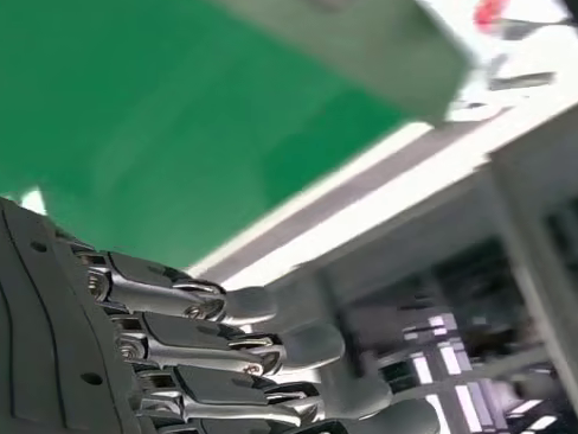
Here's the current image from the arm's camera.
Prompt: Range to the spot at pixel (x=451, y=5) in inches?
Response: 18.6 inches.

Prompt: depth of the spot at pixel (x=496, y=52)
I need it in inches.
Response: 18.9 inches.

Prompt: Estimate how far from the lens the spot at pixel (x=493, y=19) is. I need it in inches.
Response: 18.2 inches.

